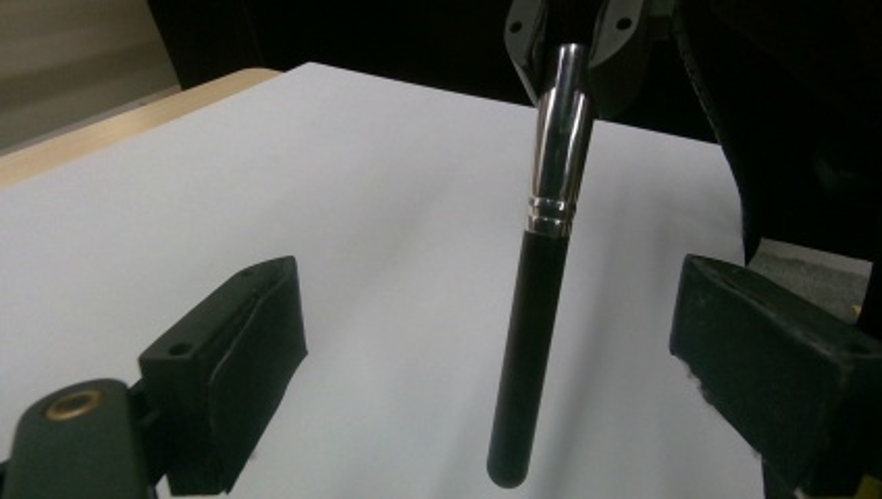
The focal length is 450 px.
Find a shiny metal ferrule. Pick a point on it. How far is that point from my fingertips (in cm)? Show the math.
Where the fingertips would meet: pixel (479, 279), depth ≈ 11.4 cm
Shiny metal ferrule: pixel (564, 123), depth ≈ 10.3 cm
Ahead = object depth - fingertip depth = 10.3 - 11.4 = -1.1 cm
Right of the fingertips ≈ 1.9 cm
Down from the fingertips ≈ -3.6 cm
Straight-line distance = √(ahead² + right² + down²) = √((-1.1)² + 1.9² + (-3.6)²) = 4.2 cm
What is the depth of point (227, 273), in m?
0.268
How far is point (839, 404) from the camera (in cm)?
5.9
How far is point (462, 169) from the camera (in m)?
0.378
